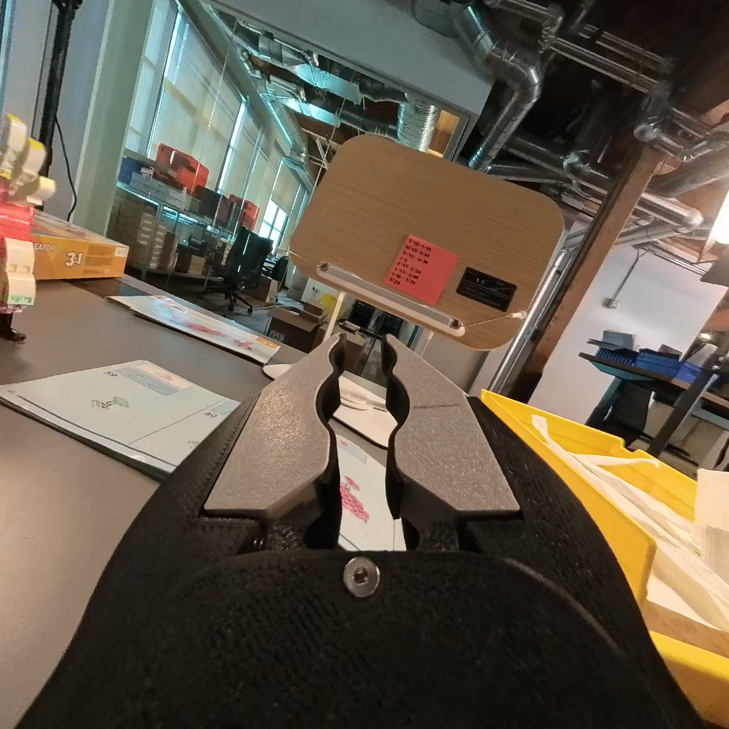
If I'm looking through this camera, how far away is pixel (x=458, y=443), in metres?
0.079 m
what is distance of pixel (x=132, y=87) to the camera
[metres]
2.662 m
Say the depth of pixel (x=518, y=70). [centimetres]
213.4 cm
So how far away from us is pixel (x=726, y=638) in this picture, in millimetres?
176 mm
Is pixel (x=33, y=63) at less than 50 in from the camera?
No
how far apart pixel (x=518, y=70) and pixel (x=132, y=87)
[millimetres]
3157 mm
